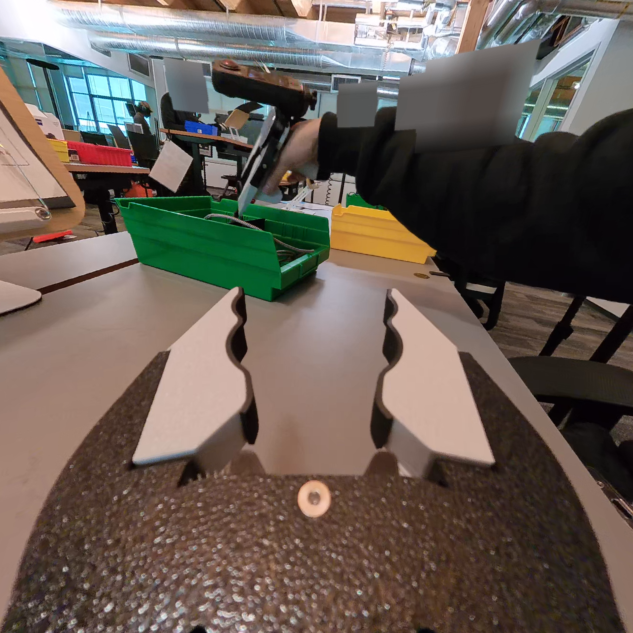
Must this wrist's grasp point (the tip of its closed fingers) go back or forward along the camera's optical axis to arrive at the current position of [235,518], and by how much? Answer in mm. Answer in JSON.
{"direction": "back", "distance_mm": 105}

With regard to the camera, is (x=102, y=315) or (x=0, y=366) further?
(x=102, y=315)

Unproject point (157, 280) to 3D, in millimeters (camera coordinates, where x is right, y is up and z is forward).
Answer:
(-245, 55, 410)

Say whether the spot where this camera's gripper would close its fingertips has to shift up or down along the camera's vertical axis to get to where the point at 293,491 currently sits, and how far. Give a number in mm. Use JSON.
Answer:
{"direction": "down", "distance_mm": 48}

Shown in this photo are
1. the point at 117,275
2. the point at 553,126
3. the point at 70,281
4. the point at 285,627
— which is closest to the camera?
the point at 285,627

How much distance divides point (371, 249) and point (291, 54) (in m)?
6.354

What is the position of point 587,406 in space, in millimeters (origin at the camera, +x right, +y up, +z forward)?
(355, -118, 348)

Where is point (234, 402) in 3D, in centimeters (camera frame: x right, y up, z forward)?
(-2.2, -2.4, 7.3)

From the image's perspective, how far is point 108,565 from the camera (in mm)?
42

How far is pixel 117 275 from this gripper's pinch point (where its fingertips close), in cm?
40.3

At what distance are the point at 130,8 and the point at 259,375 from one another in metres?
7.567

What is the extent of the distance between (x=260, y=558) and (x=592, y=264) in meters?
0.375

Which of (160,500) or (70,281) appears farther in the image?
(70,281)

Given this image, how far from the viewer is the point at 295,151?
0.371 m

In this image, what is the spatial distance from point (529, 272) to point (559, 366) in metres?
0.178

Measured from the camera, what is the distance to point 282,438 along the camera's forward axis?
197mm

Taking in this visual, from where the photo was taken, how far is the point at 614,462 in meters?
0.278

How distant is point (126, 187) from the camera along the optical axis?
183.0 cm

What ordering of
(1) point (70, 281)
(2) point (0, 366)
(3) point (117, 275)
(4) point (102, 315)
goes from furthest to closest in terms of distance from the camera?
(3) point (117, 275) > (1) point (70, 281) > (4) point (102, 315) > (2) point (0, 366)

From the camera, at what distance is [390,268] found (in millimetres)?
631

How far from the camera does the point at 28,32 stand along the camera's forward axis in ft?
15.627

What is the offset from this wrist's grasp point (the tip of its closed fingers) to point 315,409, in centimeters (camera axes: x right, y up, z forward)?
(-0.1, -9.3, 7.2)

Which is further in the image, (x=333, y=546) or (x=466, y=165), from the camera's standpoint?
(x=466, y=165)

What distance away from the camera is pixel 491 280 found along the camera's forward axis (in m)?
1.138

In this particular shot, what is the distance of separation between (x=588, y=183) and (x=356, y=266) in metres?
0.395

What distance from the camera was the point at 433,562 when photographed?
0.043m

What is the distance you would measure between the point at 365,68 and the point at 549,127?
3291 mm
